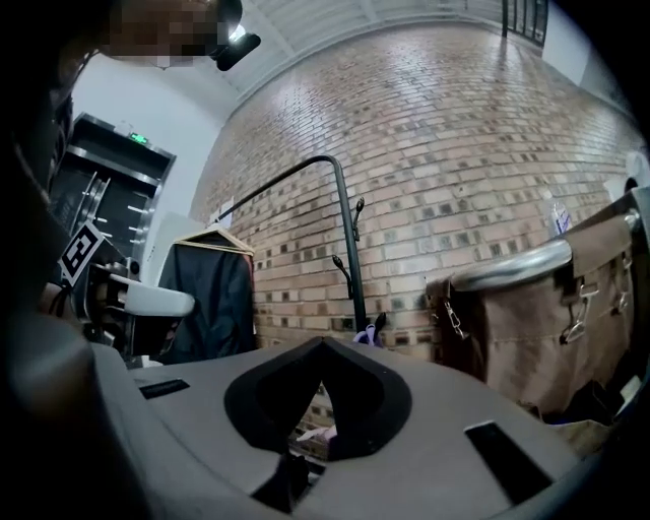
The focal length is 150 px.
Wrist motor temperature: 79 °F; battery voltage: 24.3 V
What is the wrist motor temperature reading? 79 °F
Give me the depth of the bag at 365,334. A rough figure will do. 28 cm
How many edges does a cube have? Twelve edges
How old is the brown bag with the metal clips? Can't tell from the photo.
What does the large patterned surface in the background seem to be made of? It seems to be made of bricks.
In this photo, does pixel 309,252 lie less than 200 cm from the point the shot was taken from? yes
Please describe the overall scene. This is a wide, curved view of an indoor space with a brick surface behind a bent black pole. A brown bag with metal clips is on the right, and dark fabric-like material hangs on the left near a dark door with a green lit sign. Part of a person's head shows at the top left.
